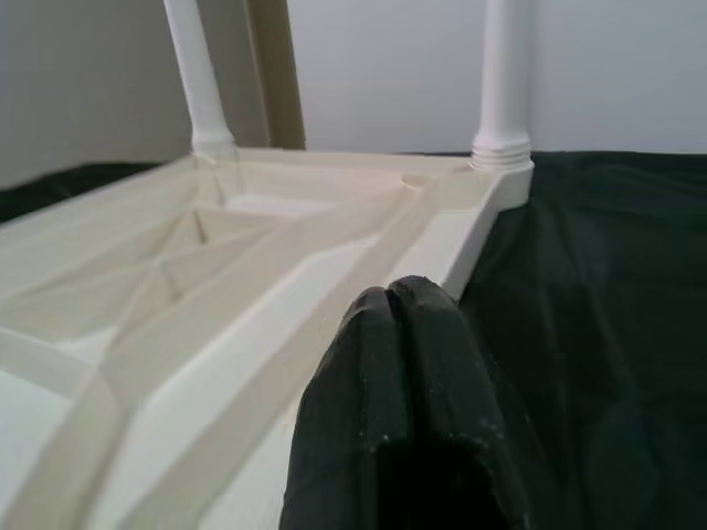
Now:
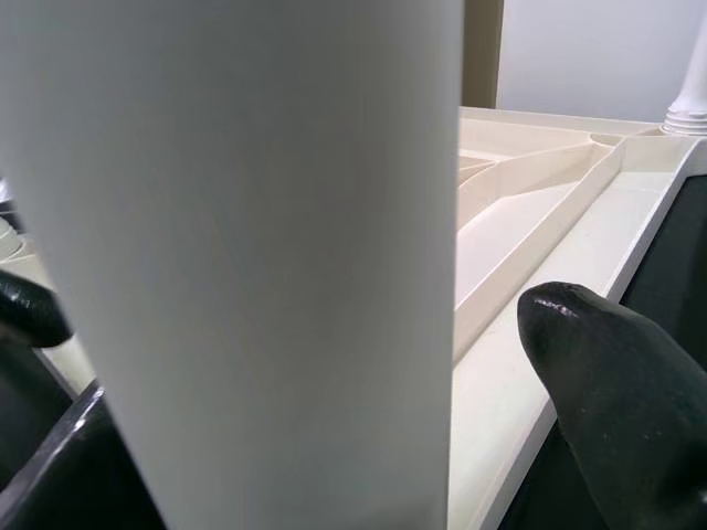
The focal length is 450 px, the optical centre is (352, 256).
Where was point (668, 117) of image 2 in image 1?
[474, 152]
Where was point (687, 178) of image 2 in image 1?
[499, 213]
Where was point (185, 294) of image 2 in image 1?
out of view
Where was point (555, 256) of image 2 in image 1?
hidden
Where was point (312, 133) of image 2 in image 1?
out of view
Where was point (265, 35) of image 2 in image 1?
out of view
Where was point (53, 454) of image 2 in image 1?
out of view
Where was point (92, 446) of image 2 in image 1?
out of view
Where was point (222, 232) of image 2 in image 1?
out of view
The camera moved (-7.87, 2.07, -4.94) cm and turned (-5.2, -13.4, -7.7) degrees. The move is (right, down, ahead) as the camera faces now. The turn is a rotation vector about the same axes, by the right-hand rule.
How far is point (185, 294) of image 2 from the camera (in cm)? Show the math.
In image 1: out of view, so can't triangulate
Depth by eye ≈ 5.2 cm
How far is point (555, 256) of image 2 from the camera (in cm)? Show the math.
In image 1: hidden, so can't triangulate
Depth by eye ≈ 31.7 cm
